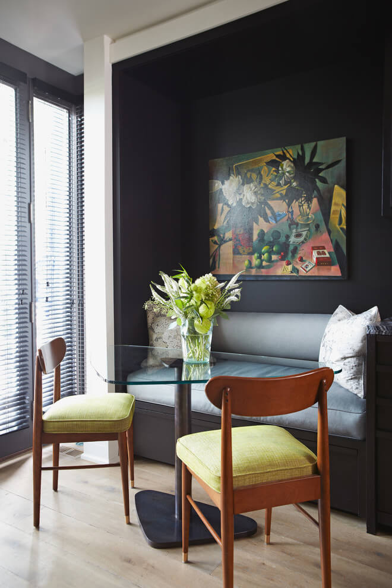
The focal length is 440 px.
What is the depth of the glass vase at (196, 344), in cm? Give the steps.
Edges: (192, 319), (192, 364)
Real size ≈ 21.3 cm
Size in the image = 364 - 319 = 45 px
Depth = focal length * real size / size in the image = 440 * 21.3 / 45 = 208.3 cm
